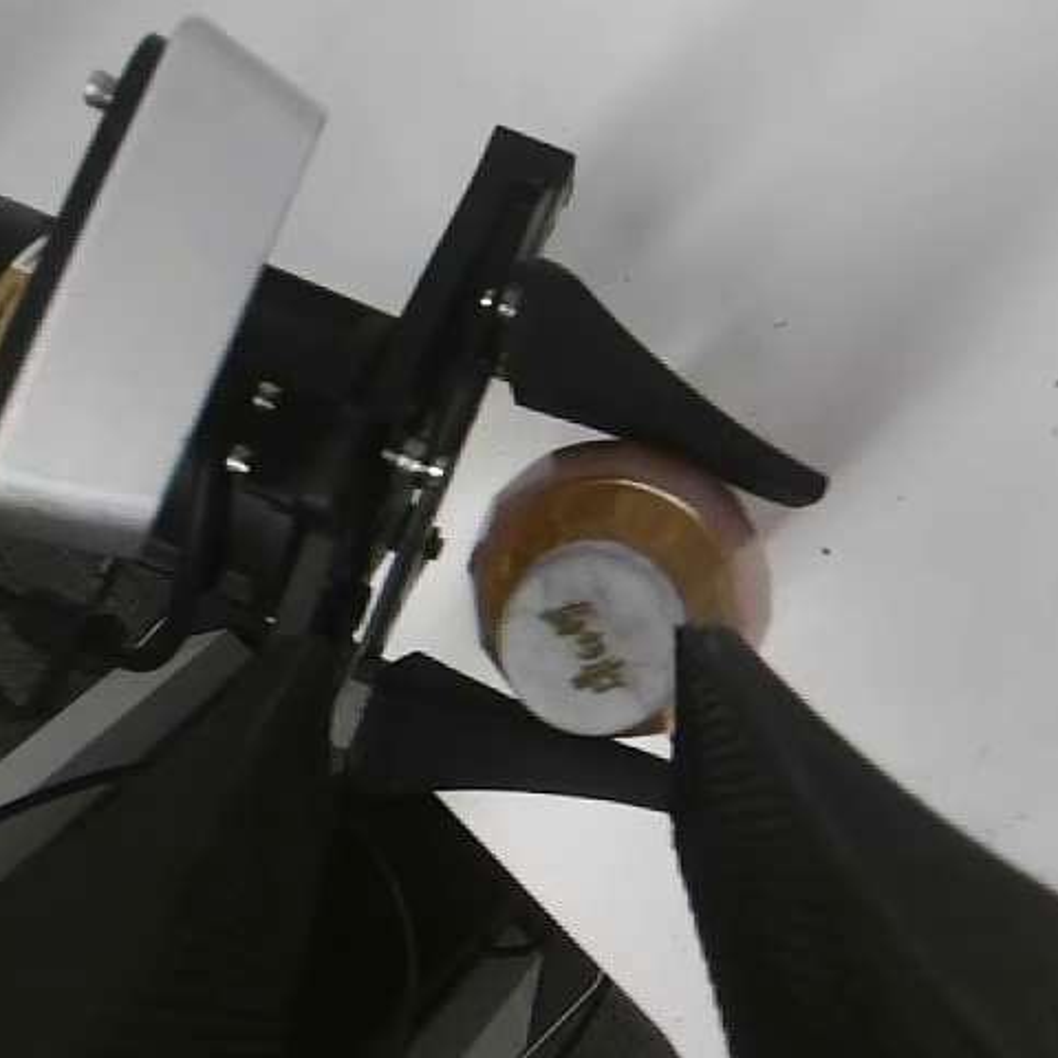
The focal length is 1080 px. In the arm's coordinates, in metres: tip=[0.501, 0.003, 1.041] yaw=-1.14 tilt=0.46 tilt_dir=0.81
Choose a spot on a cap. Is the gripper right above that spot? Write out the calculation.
Cap: pixel (591, 642)
Where the gripper would land: (557, 646)
Error right in the picture ≈ 0.006 m
Error up in the picture ≈ 0.001 m
Picture right, in the arm's axes = (cos(yaw), sin(yaw)) = (cos(-1.14), sin(-1.14)) = (0.418, -0.909)
Picture up, in the arm's axes = (-sin(yaw), cos(yaw)) = (0.909, 0.418)
Move = error right × picture right + error up × picture up = 0.006 × (0.418, -0.909) + 0.001 × (0.909, 0.418) = (0.003, -0.005) m
New position = tip + move = (0.501, 0.003) + (0.003, -0.005) = (0.504, -0.002) m
Distance to move = √(0.003² + (-0.005)²) = 0.006 m
Lined up (within 0.02 m)? 0.006 < 0.02, so yes
